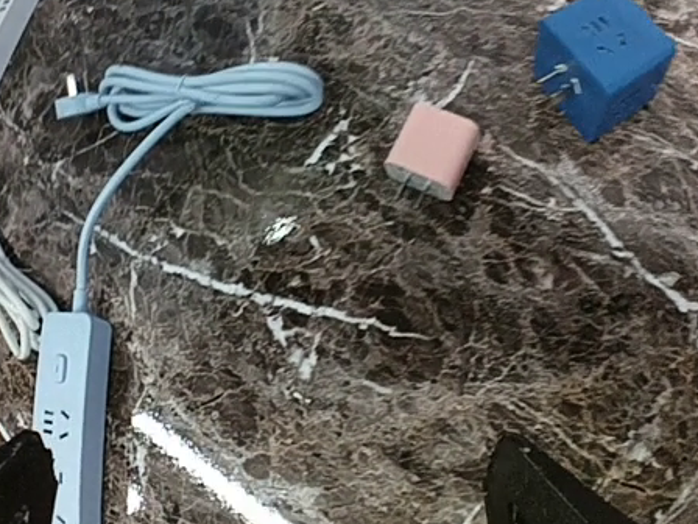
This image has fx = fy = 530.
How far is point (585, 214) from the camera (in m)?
0.268
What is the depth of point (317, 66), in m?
0.363
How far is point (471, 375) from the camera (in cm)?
26.0
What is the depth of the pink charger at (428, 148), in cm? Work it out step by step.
True size ≈ 4.2 cm
Opposite edges: (399, 135), (467, 167)
Size in pixels = √((467 − 399)² + (167 − 135)²) = 75 px
Depth = focal length × true size ÷ size in pixels = 530 × 4.2 ÷ 75 = 29.7 cm
